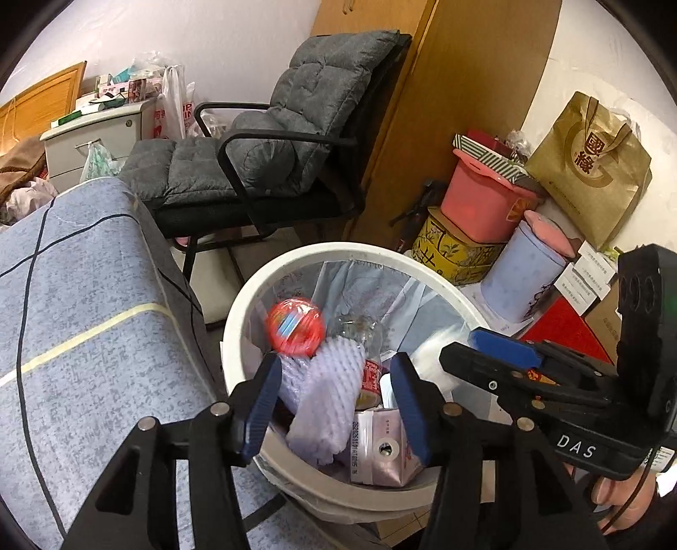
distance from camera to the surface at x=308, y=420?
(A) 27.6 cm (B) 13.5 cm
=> (B)
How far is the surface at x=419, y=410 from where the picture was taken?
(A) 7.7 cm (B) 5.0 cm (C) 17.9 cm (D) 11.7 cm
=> (A)
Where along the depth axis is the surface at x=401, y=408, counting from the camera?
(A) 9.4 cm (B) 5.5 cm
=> (A)
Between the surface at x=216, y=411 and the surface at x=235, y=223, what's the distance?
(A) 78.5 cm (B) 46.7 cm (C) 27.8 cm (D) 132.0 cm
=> (B)
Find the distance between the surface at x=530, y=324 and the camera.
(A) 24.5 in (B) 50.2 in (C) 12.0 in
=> (A)
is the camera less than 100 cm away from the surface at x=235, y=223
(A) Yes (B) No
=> (A)
